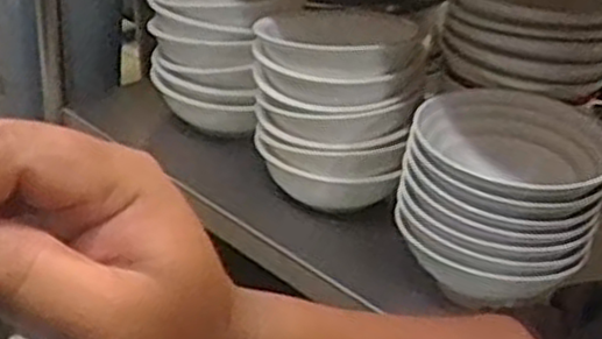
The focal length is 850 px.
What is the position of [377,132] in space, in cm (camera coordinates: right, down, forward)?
(9.8, -4.8, 110.0)

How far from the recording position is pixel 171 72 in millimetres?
1310

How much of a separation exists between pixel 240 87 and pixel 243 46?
0.068 m

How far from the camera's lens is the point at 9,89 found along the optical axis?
1492 mm

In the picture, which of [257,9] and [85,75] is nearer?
[257,9]

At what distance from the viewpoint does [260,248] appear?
1144 mm

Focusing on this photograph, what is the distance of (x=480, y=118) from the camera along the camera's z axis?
103.9 centimetres

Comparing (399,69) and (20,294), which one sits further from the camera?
(399,69)

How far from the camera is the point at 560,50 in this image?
1.016 metres

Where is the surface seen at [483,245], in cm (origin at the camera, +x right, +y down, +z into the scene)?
(19.4, 8.1, 91.8)

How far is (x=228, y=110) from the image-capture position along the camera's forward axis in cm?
129.0

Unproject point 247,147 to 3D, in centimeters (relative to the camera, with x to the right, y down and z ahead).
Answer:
(-8.5, -3.5, 135.0)

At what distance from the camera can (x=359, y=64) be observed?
40.90 inches

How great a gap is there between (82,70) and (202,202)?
0.545m

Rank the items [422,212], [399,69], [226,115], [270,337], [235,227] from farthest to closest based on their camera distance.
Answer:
[226,115] > [235,227] > [399,69] > [422,212] > [270,337]

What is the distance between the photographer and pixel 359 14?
48.12 inches

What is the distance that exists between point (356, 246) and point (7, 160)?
2.915 ft

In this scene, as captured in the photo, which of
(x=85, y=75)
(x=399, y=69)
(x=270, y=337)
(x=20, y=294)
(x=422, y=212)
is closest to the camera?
(x=20, y=294)

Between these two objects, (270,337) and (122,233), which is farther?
(270,337)

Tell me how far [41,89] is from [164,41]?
0.931 feet

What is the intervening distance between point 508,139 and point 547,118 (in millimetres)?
53

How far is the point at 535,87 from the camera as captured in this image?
103.4 centimetres

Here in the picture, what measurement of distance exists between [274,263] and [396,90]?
278 millimetres
